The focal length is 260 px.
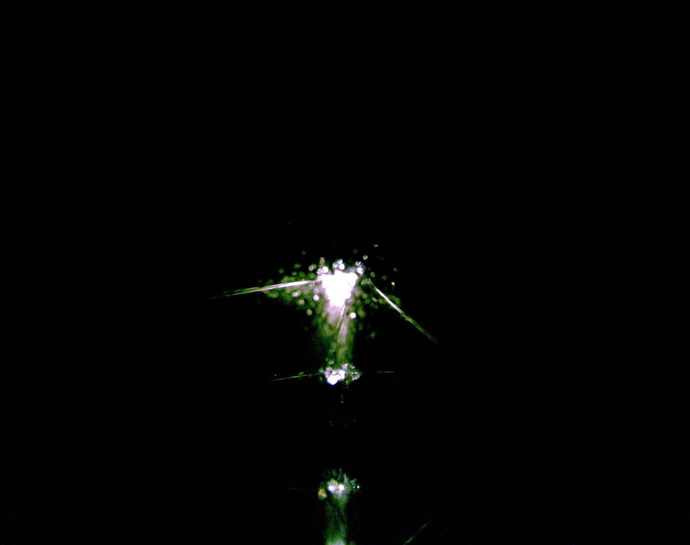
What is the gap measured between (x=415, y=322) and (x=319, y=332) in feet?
9.22

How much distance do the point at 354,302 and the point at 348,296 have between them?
424 cm

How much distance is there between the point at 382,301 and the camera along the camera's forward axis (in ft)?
44.5

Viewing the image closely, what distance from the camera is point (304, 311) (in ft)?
32.5

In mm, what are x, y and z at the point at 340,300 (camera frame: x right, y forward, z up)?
(-513, 14076, -1601)

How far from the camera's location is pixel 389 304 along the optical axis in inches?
491

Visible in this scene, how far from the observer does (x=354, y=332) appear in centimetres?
667

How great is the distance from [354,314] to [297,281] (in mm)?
22452

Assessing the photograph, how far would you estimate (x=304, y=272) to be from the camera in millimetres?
31085

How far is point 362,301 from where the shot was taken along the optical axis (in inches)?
544

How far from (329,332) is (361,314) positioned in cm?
283

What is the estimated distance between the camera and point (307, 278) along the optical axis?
3104 cm

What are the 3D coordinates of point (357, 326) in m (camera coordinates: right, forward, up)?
(0.22, 7.24, -1.54)

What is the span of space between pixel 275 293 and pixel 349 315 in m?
11.4

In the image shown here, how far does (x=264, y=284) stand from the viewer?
201ft

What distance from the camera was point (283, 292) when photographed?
814 inches

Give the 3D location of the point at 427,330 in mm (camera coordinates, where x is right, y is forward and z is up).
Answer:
(1868, 6168, -1396)
